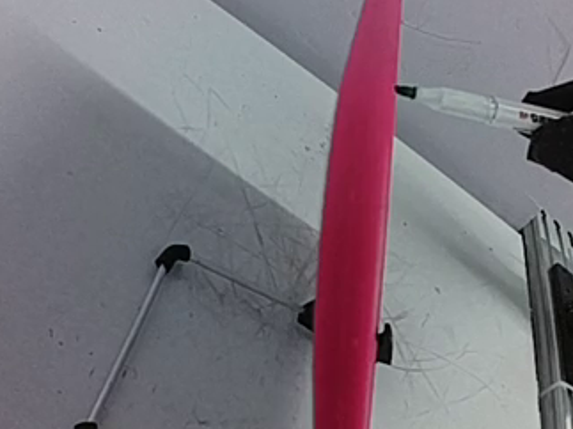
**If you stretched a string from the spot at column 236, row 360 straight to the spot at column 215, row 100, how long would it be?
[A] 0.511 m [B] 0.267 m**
[B] 0.267 m

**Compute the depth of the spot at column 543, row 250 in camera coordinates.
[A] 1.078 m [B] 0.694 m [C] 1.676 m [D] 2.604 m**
[B] 0.694 m

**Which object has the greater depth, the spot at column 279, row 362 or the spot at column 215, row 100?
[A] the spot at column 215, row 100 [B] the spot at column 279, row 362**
[A] the spot at column 215, row 100

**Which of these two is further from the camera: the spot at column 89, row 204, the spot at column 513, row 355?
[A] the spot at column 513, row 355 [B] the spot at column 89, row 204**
[A] the spot at column 513, row 355

